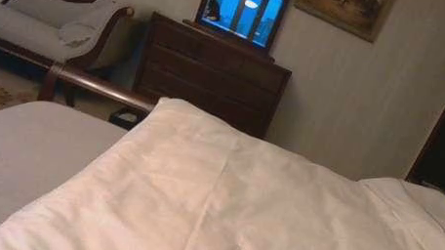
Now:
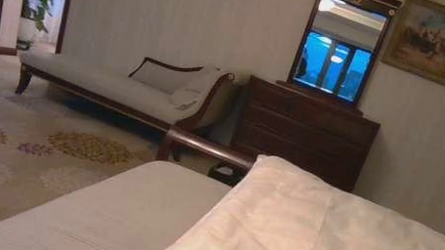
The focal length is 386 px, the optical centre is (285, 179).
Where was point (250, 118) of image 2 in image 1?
[154, 60]
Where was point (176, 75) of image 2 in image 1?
[63, 6]
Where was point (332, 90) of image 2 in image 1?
[246, 35]
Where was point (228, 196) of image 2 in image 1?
[123, 139]
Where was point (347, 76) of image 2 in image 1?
[261, 22]
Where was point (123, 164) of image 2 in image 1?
[1, 108]
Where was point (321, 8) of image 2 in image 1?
out of view
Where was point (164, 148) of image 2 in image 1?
[48, 87]
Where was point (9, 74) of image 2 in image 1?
out of view
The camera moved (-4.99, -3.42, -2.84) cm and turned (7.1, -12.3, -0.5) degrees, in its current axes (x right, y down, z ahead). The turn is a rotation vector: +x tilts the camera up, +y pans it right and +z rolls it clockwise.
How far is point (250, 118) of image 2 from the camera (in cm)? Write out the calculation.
Same point in image 1: (154, 60)
Lens distortion: small
Without the rotation = (154, 60) rotated by (-7.1, 12.3, 0.5) degrees = (245, 114)
Parallax in x = 245 - 250 = -5 px, too small to triangulate
Depth ≈ 329.1 cm
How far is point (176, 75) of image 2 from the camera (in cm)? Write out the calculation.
Same point in image 1: (63, 6)
Lens distortion: small
Without the rotation = (63, 6) rotated by (-7.1, 12.3, 0.5) degrees = (170, 72)
Parallax in x = 170 - 176 = -6 px, too small to triangulate
Depth ≈ 371.1 cm
